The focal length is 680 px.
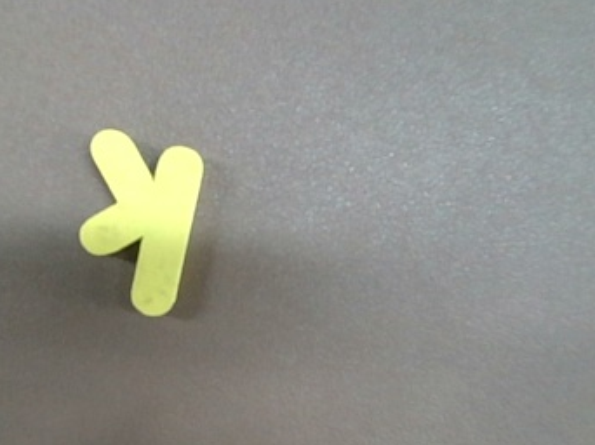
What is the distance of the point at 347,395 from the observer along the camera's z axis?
139mm

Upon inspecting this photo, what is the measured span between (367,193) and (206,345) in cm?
4.5

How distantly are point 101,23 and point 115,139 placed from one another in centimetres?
2.5

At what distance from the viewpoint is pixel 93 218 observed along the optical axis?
12.7 cm

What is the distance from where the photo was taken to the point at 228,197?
137 millimetres

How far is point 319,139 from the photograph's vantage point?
0.14 m

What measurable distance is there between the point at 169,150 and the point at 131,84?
0.059 ft

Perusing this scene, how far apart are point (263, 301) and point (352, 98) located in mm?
45

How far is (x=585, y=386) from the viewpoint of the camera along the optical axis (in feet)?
0.48

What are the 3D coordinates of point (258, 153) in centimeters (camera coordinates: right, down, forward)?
(-0.8, -1.4, 13.8)

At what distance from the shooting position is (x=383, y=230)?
5.53 inches

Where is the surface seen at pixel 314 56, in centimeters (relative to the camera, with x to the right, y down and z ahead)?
(0.3, -3.3, 13.9)

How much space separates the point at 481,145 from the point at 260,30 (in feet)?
0.17

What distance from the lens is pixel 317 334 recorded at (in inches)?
5.46

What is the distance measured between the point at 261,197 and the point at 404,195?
0.03 metres

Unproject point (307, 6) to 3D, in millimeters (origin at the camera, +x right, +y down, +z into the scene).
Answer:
(2, -43, 139)

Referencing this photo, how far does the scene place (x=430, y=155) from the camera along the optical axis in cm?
14.2

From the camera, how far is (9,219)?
0.13m
